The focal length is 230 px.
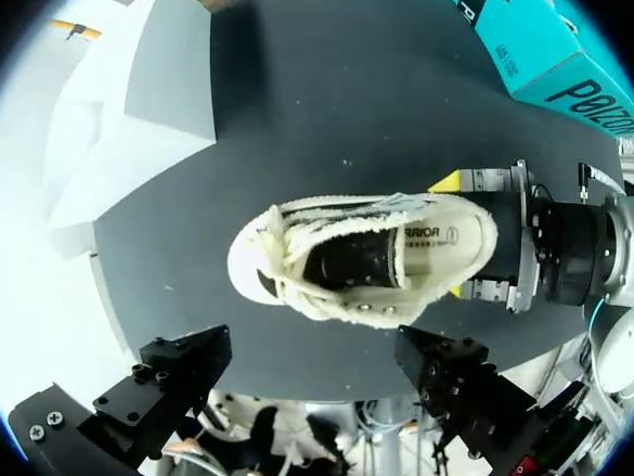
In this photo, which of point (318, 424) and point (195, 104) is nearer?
point (195, 104)

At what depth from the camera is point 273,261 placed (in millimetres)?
164

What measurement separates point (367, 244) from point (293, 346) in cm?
18.3

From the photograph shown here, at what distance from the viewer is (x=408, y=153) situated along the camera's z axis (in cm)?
21.4

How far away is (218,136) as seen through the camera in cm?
24.6

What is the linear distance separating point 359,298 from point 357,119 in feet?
0.586

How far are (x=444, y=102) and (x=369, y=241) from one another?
0.191 meters

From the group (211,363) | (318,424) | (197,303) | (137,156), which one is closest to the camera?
(211,363)

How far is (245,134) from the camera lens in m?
0.240

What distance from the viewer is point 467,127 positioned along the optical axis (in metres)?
0.194

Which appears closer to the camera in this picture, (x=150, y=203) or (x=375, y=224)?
(x=375, y=224)

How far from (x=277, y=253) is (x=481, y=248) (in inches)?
7.40

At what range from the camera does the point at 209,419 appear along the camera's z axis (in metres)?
1.247

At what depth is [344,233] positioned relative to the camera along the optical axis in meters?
0.142

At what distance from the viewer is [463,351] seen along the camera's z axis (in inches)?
2.59

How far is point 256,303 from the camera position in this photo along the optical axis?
269 millimetres

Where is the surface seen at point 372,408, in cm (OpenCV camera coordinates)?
(25.9, 77.1, 81.3)

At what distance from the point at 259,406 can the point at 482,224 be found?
1.663m

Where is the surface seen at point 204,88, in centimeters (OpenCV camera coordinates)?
(-14.2, -19.4, 22.1)

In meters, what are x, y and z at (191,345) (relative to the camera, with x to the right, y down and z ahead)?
(-0.048, 0.041, 0.071)

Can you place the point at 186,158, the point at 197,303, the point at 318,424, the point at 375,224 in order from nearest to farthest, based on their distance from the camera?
the point at 375,224, the point at 186,158, the point at 197,303, the point at 318,424

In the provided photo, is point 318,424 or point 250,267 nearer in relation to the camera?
point 250,267

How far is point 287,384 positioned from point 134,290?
32.2 cm
